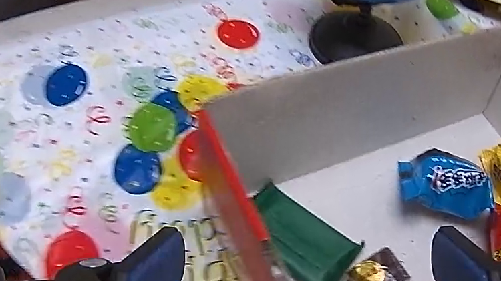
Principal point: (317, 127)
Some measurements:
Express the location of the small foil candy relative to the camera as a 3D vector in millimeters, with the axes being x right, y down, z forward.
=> (46, 106, 315)
